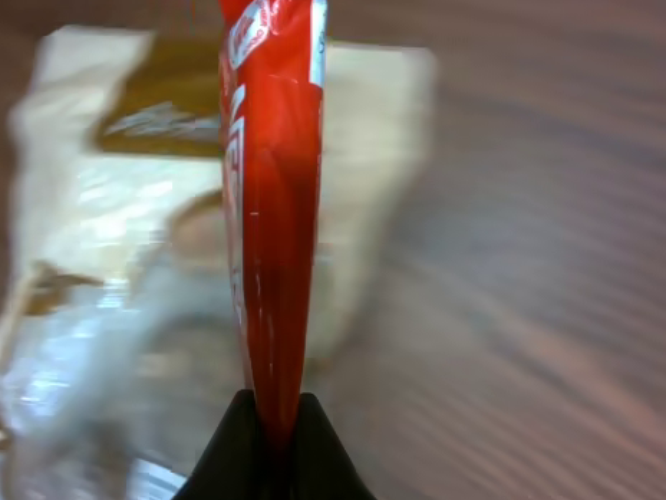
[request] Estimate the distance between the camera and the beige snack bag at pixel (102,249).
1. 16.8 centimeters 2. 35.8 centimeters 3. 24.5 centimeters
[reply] 1.
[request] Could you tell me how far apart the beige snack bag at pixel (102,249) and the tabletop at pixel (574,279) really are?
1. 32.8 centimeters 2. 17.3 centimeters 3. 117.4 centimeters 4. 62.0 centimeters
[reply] 2.
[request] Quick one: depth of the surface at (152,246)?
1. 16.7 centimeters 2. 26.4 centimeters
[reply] 1.
